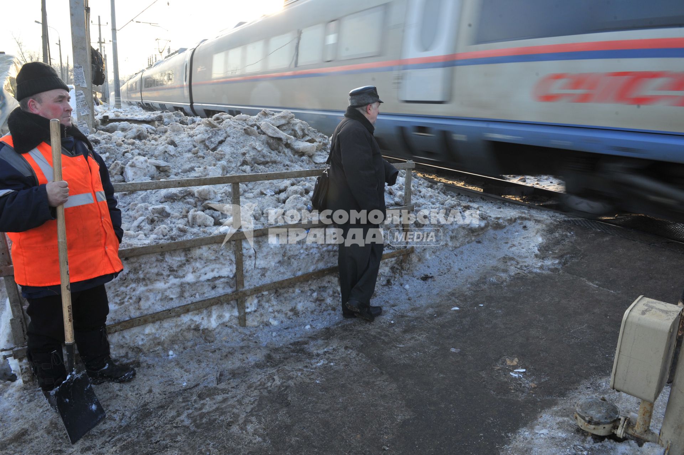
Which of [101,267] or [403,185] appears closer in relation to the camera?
[101,267]

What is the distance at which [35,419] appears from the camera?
2.57 m

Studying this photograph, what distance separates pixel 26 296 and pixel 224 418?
1249 mm

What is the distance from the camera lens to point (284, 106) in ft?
31.1

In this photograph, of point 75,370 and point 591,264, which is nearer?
point 75,370

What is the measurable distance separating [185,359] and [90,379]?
61 centimetres

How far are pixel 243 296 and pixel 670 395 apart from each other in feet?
9.06

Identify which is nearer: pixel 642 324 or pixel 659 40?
pixel 642 324

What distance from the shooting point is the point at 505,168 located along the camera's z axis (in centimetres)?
582

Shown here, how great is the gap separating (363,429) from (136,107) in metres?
24.1

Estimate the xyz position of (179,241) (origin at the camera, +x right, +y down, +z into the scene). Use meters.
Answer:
(-1.16, 0.10, 3.27)

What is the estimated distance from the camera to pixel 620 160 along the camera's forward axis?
14.6 feet

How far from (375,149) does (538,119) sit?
221cm

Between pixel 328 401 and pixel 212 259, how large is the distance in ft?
4.64

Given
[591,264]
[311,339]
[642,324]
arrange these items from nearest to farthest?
1. [642,324]
2. [311,339]
3. [591,264]

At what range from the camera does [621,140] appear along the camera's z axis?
4191mm

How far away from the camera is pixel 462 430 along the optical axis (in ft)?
8.37

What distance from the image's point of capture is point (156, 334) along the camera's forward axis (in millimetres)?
3268

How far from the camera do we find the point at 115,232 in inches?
109

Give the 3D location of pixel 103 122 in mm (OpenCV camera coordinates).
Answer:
(-4205, -1859, 8133)

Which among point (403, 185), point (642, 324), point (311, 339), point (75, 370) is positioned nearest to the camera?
point (642, 324)

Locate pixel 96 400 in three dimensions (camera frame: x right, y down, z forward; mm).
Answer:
(-1357, 957, 2549)

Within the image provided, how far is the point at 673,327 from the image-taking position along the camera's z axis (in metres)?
2.15
